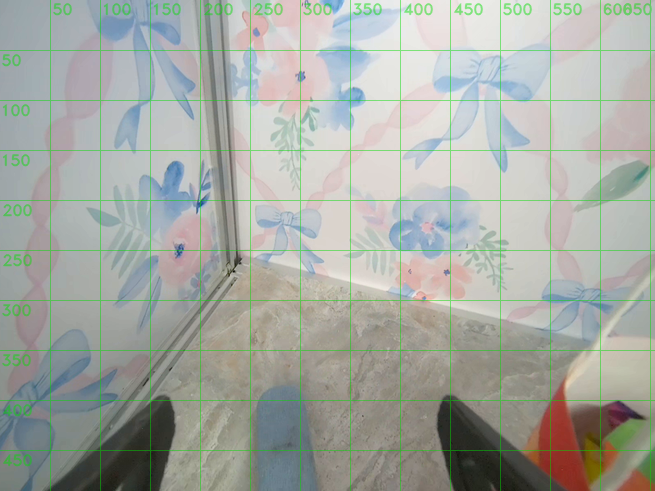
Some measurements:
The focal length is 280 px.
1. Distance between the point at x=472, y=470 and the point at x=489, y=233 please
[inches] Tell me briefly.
Approximately 19.5 inches.
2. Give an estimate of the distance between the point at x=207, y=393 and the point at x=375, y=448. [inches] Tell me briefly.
Somewhere around 8.8 inches.
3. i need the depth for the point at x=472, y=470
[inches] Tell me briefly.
Roughly 3.1 inches.
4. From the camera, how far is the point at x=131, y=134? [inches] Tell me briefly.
It's about 12.6 inches away.
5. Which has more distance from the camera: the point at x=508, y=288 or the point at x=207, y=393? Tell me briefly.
The point at x=508, y=288 is farther.
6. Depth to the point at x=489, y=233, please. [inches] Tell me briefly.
About 19.9 inches.
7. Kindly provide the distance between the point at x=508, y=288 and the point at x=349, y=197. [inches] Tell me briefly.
13.5 inches
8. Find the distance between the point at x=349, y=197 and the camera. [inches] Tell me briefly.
The camera is 20.5 inches from the point at x=349, y=197.
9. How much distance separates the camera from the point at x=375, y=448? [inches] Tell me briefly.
Approximately 13.1 inches.
